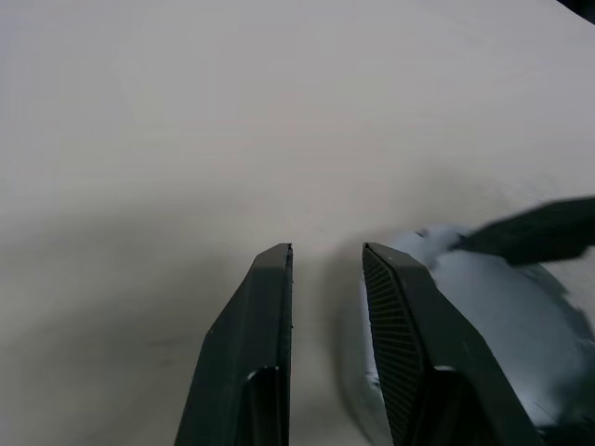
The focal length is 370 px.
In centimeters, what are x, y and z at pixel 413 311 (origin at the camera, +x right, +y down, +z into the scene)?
(2.1, 1.6, 6.5)

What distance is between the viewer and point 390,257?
0.276 ft

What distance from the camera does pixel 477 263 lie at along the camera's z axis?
140 mm

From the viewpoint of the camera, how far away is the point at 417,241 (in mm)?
154

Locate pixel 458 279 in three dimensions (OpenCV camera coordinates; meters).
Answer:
(0.060, 0.020, 0.135)

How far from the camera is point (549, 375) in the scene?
115 mm

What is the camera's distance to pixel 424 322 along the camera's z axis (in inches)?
2.46

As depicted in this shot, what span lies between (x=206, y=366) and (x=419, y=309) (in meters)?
0.038

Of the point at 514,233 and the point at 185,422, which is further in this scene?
the point at 514,233

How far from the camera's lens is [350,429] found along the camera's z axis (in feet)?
0.404

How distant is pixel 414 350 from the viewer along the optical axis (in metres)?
0.061

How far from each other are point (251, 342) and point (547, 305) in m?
0.121

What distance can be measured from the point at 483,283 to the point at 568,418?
0.046 meters

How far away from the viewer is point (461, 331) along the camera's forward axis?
6.2 centimetres

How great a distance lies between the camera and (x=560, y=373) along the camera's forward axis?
4.57 inches

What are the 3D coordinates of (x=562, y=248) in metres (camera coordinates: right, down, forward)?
(0.106, 0.010, 0.143)

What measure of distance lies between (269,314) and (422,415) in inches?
1.22

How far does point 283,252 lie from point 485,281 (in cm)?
8.6

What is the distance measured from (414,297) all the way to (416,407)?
0.73 inches

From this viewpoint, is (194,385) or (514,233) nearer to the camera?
(194,385)
